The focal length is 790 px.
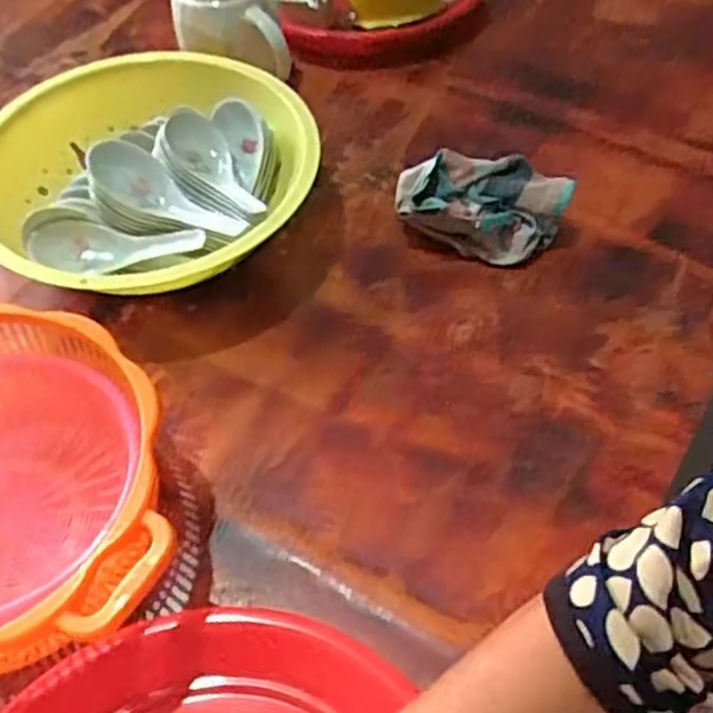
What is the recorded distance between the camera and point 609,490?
48.0 centimetres

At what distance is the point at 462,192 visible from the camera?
0.59 m

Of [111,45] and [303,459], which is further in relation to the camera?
[111,45]

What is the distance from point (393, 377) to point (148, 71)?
328 millimetres

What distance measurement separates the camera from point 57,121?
652mm

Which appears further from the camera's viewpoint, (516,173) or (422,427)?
(516,173)

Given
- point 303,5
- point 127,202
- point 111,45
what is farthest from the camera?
point 111,45

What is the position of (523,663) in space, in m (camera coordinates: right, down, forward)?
(0.067, 0.124, 0.310)

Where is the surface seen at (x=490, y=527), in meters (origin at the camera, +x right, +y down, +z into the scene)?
(0.080, 0.103, 0.467)

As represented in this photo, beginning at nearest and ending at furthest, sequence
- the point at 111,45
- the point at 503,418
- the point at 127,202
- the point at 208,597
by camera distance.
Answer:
the point at 208,597 → the point at 503,418 → the point at 127,202 → the point at 111,45

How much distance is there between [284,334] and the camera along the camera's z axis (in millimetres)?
562

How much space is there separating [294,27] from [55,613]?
1.839 ft

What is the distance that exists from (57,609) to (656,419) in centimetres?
37.2

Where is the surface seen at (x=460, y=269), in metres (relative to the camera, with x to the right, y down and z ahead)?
(0.078, -0.064, 0.593)

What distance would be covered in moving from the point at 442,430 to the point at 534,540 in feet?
0.30

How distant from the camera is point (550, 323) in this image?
1.825 feet

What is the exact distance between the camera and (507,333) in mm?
552

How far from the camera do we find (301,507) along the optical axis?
0.48m

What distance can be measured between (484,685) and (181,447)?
0.893ft

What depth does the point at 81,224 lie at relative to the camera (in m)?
0.59

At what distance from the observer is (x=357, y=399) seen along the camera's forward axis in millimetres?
528

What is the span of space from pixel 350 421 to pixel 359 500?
5.8 cm

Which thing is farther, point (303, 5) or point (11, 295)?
point (303, 5)
